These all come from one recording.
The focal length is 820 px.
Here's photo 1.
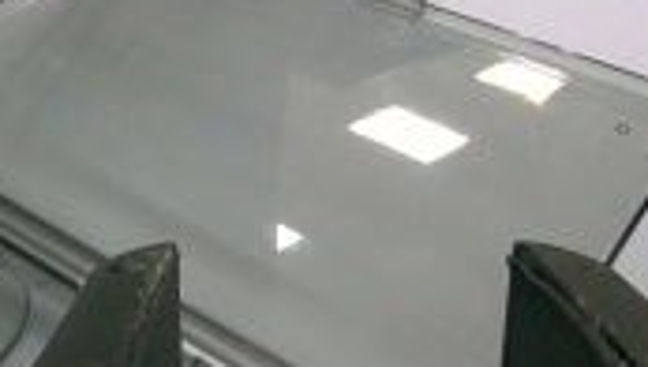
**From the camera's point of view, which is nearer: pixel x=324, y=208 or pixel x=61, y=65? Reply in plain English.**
Comparing pixel x=324, y=208 with pixel x=61, y=65, the nearer to the camera is pixel x=324, y=208.

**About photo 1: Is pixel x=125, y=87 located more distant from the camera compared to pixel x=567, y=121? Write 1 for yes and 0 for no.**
1

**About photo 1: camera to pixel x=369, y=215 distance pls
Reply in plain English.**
Pixel x=369, y=215 sits 20.7 centimetres from the camera.

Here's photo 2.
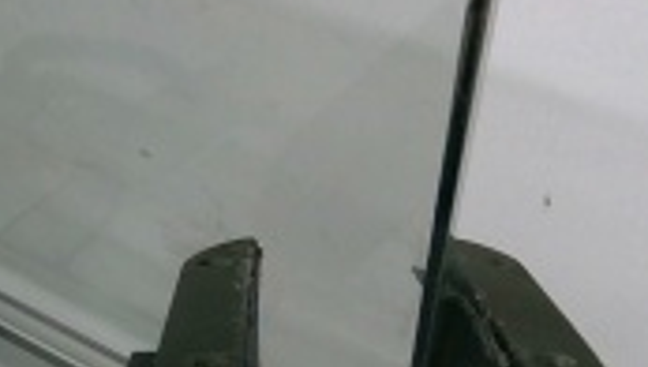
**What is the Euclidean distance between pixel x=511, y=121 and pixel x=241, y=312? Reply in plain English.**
Measured in 3D, the distance from pixel x=511, y=121 to pixel x=241, y=312 is 16.7 centimetres.

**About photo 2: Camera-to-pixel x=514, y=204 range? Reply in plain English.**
From the look of it, pixel x=514, y=204 is 22.0 centimetres from the camera.

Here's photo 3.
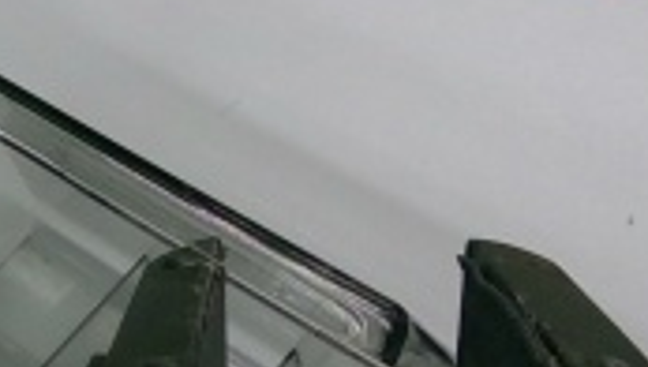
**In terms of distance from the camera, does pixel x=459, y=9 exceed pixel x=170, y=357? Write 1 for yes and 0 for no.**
1

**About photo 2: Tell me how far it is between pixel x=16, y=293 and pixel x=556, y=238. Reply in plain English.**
Straight-line distance, pixel x=16, y=293 to pixel x=556, y=238: 13.3 centimetres.

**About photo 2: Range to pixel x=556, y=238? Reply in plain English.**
Pixel x=556, y=238 lies at roughly 21.3 centimetres from the camera.

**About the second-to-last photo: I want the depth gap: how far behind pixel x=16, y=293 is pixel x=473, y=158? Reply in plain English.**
Compared with pixel x=16, y=293, pixel x=473, y=158 is farther from the lens by 6.2 centimetres.

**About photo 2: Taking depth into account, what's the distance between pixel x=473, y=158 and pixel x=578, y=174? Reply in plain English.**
The vector from pixel x=473, y=158 to pixel x=578, y=174 has a length of 2.8 centimetres.

